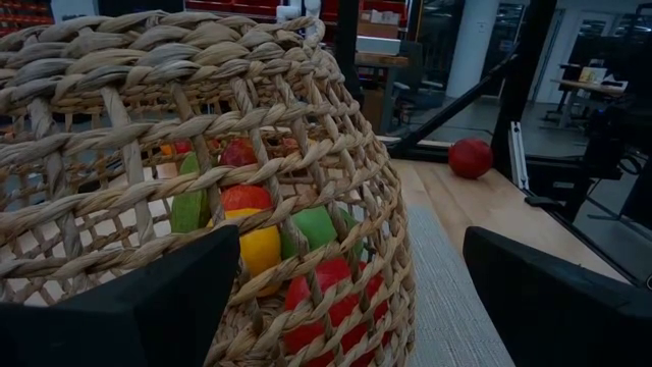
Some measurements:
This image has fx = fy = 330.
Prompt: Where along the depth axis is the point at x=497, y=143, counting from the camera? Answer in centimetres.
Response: I'd estimate 71.2 centimetres.

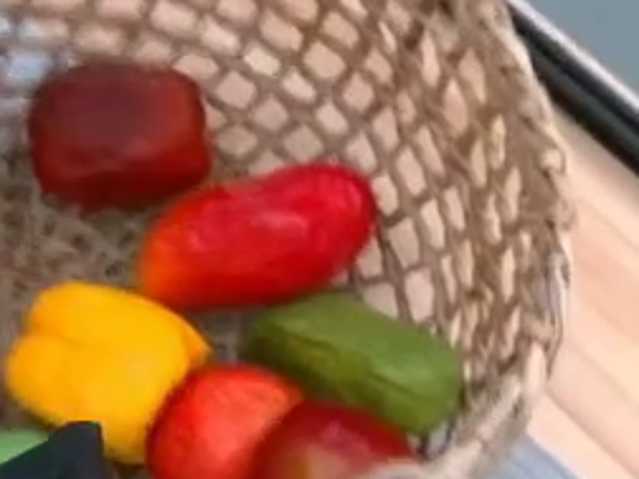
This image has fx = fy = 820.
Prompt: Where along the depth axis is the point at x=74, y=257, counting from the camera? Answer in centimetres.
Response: I'd estimate 42.2 centimetres.

